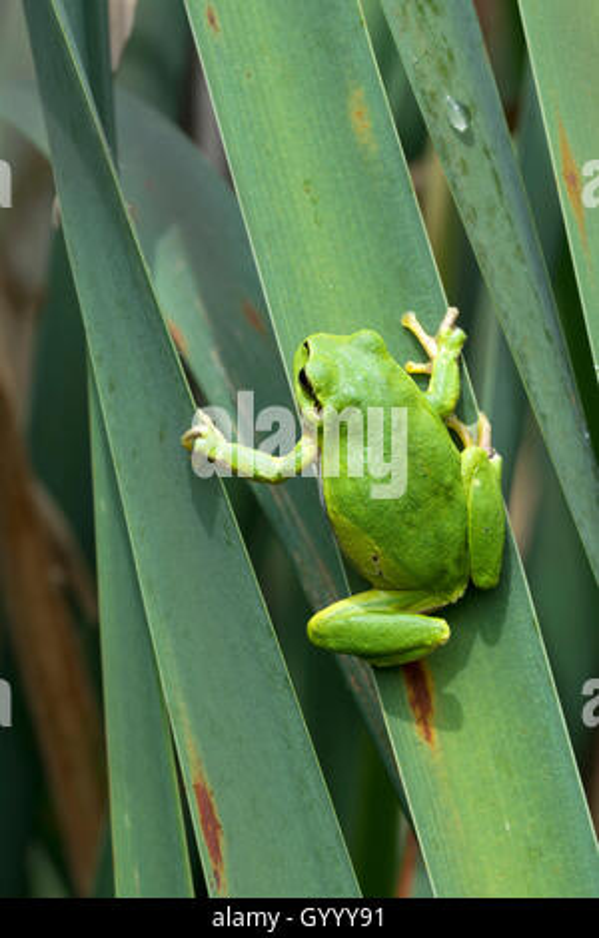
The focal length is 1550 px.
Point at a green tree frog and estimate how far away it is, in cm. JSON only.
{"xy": [402, 523], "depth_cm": 22.4}
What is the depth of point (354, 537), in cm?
22.4
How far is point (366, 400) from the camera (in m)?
0.230
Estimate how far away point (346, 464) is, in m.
0.230
